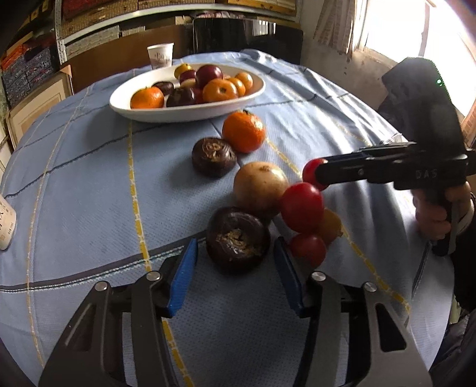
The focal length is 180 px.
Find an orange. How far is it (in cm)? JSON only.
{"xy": [244, 131], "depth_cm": 16.6}
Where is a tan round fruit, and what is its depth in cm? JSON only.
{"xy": [260, 186], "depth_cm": 12.4}
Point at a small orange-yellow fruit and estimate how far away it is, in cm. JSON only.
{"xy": [332, 226], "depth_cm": 11.9}
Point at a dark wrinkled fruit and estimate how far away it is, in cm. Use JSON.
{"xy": [238, 240], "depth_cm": 11.4}
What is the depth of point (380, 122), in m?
0.299
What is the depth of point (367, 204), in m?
0.160
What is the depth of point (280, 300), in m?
0.104
